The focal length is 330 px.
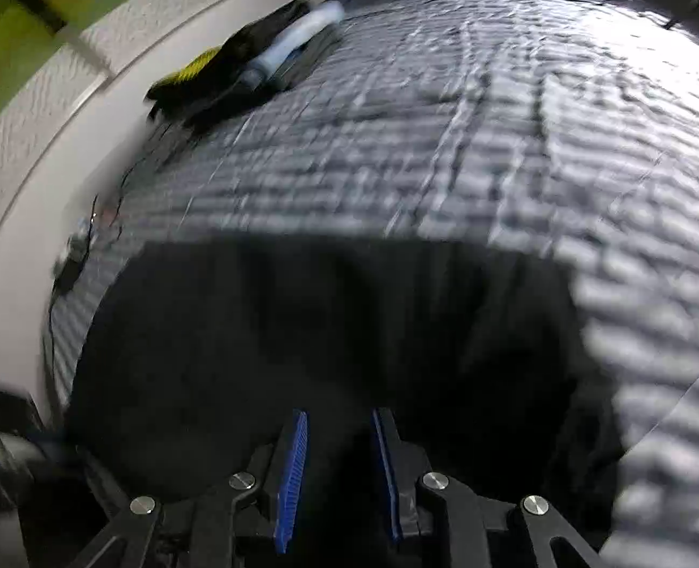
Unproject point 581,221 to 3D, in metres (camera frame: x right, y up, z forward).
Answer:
(0.131, 0.040, 0.152)

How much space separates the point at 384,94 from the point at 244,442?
0.317 metres

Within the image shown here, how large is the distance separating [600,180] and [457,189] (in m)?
0.099

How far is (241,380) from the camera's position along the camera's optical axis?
16.0 cm

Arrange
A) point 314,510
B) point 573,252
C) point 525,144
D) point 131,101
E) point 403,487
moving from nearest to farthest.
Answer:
point 403,487 < point 314,510 < point 573,252 < point 525,144 < point 131,101

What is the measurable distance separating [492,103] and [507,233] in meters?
0.140

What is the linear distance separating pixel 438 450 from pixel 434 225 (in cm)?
12.4

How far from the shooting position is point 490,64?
0.855 ft

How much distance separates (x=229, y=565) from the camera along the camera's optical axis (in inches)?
1.67

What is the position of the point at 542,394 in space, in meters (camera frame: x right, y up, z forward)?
(0.075, -0.040, 0.106)

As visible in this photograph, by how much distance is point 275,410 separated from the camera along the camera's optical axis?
0.145 m

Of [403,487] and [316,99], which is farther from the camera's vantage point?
[316,99]

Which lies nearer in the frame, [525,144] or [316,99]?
[525,144]

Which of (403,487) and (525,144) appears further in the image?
(525,144)

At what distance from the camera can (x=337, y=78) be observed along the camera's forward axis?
363mm

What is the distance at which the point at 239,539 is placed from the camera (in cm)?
5.4

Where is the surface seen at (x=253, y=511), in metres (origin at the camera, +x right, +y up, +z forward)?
(-0.023, -0.054, 0.063)

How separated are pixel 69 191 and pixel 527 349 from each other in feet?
2.686

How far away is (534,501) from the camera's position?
60 millimetres

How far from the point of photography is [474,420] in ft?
0.378

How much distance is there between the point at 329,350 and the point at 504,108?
230 mm

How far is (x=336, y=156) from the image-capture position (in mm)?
264

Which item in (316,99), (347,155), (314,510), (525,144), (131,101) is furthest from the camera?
(131,101)
